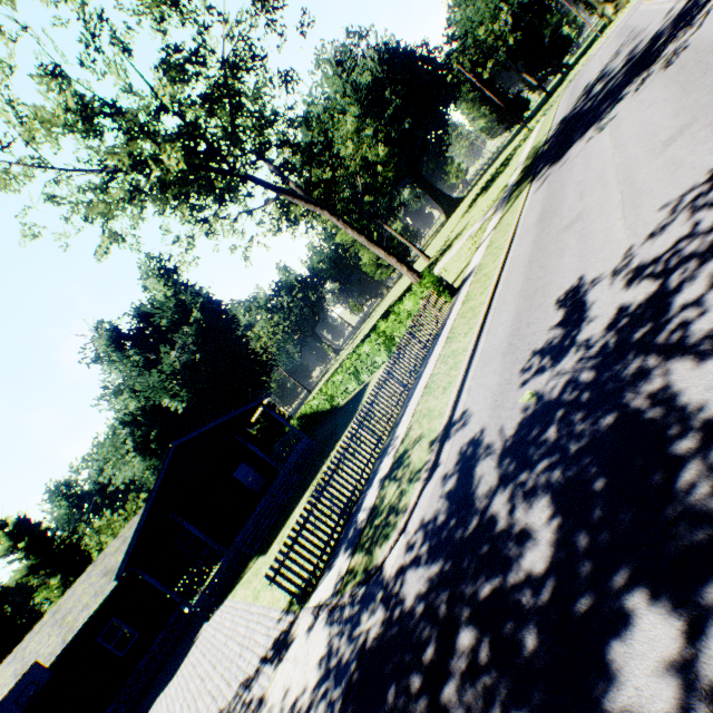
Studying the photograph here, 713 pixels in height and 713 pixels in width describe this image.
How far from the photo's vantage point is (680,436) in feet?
12.1

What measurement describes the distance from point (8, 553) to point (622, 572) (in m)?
66.2

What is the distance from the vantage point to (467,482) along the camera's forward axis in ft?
20.7

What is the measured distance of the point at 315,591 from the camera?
8.48 m

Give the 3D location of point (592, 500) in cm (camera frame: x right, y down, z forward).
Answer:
(267, 163, 404)

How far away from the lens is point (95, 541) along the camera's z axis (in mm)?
77438

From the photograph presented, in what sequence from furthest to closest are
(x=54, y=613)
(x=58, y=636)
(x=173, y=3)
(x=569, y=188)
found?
1. (x=54, y=613)
2. (x=58, y=636)
3. (x=173, y=3)
4. (x=569, y=188)

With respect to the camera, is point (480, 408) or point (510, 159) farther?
point (510, 159)

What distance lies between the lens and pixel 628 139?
11.2 metres

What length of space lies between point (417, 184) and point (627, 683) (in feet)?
265

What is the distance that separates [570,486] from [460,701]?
8.67ft

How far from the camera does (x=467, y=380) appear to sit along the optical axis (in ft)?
31.0

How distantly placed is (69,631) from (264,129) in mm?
28783

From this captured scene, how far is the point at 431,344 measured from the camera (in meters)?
14.8

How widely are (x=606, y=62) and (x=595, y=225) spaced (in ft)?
99.1

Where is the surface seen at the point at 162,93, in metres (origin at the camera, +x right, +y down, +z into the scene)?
(-6.76, -9.16, 12.39)

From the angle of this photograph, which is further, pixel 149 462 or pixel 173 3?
pixel 149 462

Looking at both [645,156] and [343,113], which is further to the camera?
[343,113]

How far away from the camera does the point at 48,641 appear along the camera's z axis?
1786 centimetres

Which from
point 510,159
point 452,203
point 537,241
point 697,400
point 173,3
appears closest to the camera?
point 697,400

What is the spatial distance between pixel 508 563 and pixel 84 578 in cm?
2741

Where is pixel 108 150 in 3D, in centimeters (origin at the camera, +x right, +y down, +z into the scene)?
(-1036, -859, 1490)

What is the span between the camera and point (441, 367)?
38.3 ft
